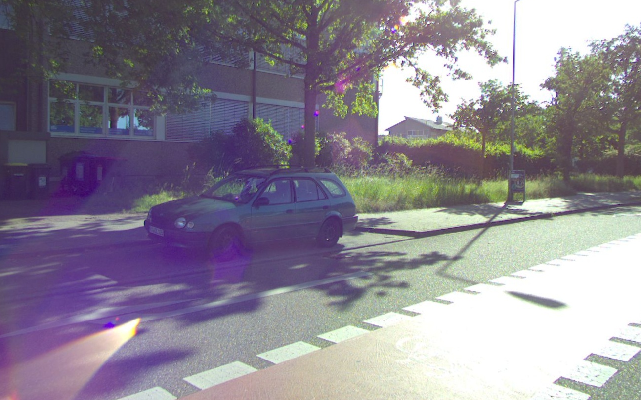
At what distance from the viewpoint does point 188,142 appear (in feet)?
72.7

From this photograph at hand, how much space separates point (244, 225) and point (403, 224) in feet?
17.3

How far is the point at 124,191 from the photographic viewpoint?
1358cm

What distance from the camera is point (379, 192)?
653 inches

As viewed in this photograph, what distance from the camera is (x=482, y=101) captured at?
83.3 ft

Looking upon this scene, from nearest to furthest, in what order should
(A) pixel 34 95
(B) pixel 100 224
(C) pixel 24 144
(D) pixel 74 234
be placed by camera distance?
(D) pixel 74 234, (B) pixel 100 224, (C) pixel 24 144, (A) pixel 34 95

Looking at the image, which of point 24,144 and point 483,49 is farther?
point 483,49

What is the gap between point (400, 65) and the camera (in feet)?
61.6

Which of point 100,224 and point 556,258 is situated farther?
point 100,224

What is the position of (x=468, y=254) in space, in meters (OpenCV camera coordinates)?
(2.57, 0.90, 9.14)

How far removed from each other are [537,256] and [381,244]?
2704 mm

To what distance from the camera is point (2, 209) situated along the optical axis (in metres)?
10.9

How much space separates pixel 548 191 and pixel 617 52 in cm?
2618

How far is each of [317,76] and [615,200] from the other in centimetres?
1472

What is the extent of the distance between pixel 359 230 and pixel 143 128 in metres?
13.2

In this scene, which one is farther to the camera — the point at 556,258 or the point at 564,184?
the point at 564,184

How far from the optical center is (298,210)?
28.6ft

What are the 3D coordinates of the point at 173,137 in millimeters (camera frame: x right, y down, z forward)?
(-6708, -2741, 21677)

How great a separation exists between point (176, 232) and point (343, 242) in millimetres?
3618

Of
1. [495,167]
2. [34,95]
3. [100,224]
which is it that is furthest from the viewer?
[495,167]

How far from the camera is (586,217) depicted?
639 inches

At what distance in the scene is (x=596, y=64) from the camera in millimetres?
33325

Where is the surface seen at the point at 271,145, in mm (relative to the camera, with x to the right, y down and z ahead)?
(-1814, -1923, 17730)
